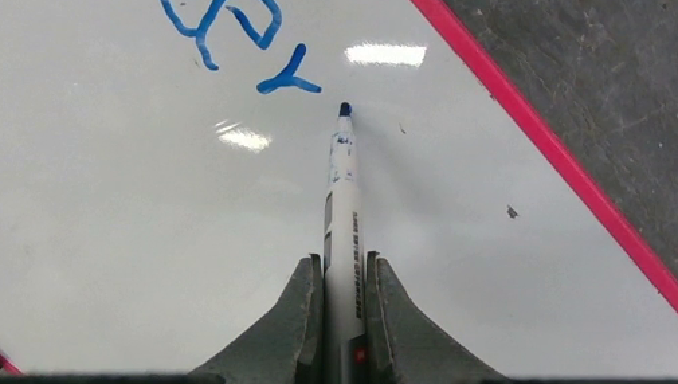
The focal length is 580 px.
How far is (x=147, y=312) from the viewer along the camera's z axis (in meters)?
0.243

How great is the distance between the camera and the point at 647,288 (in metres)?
0.175

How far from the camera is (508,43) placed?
384 mm

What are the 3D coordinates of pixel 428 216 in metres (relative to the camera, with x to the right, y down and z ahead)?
(0.029, 0.008, 0.186)

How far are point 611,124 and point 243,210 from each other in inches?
11.94

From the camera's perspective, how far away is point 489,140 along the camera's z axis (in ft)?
0.556

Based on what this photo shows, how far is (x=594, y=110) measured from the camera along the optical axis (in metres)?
0.398

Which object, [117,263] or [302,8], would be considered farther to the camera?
[117,263]

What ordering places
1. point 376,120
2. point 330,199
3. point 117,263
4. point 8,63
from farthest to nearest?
point 117,263 > point 8,63 > point 376,120 > point 330,199

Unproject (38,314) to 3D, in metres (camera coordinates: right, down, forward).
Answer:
(-0.136, 0.056, 0.265)

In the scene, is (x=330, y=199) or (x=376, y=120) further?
(x=376, y=120)

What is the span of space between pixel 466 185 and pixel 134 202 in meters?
0.121

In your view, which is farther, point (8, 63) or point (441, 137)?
point (8, 63)

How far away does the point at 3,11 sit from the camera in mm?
196

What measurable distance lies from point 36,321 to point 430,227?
193 mm

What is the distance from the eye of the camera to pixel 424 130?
0.569 feet

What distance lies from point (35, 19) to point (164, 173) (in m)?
0.065

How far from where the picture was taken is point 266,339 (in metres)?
0.092

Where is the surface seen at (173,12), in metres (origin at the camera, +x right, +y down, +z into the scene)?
(-0.050, -0.054, 0.179)

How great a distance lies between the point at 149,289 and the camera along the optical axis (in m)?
0.236

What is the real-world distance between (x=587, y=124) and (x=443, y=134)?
267 millimetres

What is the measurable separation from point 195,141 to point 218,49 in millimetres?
34

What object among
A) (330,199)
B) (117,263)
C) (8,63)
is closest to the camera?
(330,199)
